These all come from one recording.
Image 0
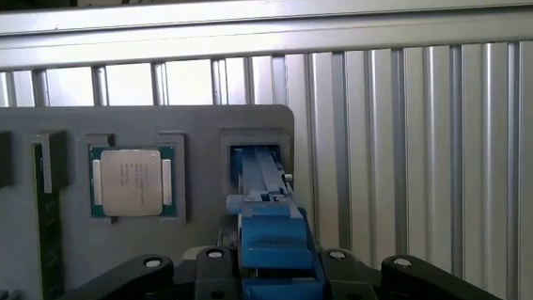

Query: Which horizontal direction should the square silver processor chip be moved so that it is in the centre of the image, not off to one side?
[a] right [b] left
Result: a
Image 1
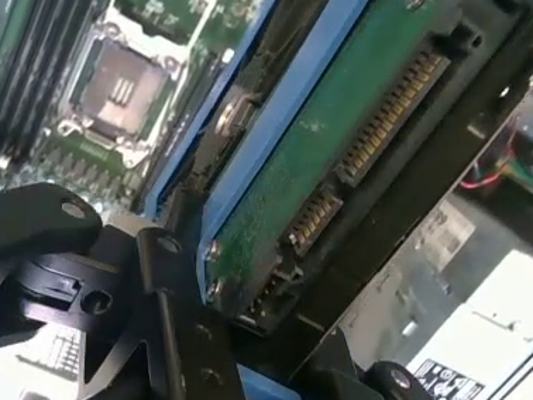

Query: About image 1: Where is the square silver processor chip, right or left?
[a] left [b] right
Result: a
